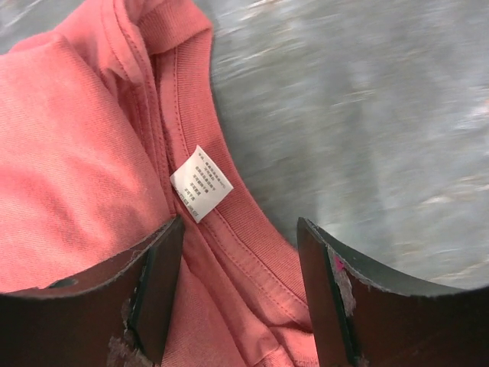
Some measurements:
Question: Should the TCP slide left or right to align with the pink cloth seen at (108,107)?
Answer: left

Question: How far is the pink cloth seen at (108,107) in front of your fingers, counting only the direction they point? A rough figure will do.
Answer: 1 inch

